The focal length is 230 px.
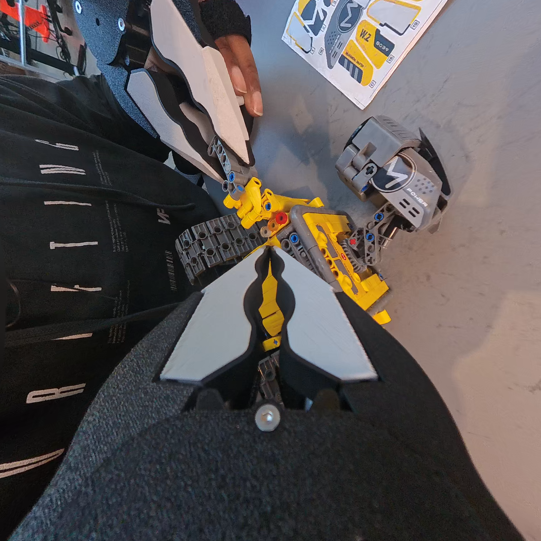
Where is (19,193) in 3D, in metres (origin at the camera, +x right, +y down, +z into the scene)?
(-0.215, -0.065, 0.194)

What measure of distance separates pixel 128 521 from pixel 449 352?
0.226 meters

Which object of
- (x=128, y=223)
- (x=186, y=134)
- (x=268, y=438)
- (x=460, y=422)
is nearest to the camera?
(x=268, y=438)

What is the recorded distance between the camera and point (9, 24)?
2418 mm

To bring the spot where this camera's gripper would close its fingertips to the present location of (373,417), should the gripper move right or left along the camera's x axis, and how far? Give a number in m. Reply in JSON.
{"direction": "right", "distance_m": 0.025}

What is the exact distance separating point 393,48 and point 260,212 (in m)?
0.171

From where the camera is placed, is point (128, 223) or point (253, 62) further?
point (128, 223)

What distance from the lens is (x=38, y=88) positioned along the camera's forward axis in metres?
0.288

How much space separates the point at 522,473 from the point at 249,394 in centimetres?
21.1

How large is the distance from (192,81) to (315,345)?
167 millimetres

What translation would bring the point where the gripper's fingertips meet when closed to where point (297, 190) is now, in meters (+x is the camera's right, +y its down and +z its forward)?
(0.030, -0.074, 0.098)

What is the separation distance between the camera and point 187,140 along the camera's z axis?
158mm

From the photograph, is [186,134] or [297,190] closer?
[186,134]

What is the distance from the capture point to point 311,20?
0.210 meters

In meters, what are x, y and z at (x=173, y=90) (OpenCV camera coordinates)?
(-0.070, -0.130, 0.164)

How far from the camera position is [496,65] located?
144 mm

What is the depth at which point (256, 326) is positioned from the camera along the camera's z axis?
6.92 inches

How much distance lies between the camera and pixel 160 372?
65 millimetres

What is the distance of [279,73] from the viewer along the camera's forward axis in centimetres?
24.1

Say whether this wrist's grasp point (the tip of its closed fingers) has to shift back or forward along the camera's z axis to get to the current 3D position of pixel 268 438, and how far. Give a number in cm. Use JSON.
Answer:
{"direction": "back", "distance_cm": 10.3}

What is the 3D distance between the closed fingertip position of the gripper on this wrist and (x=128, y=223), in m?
0.174

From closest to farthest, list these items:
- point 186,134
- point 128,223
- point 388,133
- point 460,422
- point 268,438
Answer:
point 268,438 → point 388,133 → point 186,134 → point 460,422 → point 128,223

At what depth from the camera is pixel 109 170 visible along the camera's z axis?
263mm

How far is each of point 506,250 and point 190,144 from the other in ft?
0.752

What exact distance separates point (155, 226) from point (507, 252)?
1.024ft

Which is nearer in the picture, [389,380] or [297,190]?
[389,380]

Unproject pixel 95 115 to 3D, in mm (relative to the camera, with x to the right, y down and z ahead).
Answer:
(-243, -215, 315)
